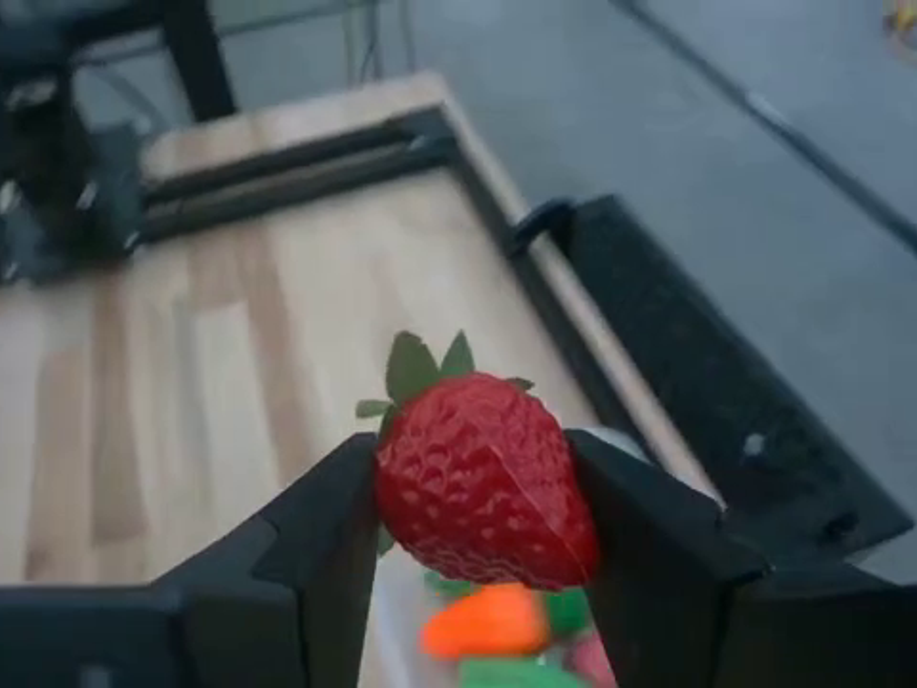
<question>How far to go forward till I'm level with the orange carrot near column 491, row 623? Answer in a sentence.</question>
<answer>The fingertips would draw even with the orange carrot near column 491, row 623 after a forward move of 16.6 cm.</answer>
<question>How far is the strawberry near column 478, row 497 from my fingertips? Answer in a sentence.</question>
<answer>The strawberry near column 478, row 497 lies roughly 2.3 cm from the fingertips.</answer>
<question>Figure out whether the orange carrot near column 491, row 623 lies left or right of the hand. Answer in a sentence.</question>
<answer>For alignment with the orange carrot near column 491, row 623, the direction of travel is right.</answer>
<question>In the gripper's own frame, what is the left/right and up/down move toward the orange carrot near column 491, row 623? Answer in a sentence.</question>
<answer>It's 3.2 cm to the right and 20.1 cm down in the gripper's frame.</answer>
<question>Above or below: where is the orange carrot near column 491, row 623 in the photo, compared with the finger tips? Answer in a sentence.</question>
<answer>The orange carrot near column 491, row 623 appears below the finger tips in the photo.</answer>
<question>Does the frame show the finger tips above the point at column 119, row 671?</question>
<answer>Yes.</answer>
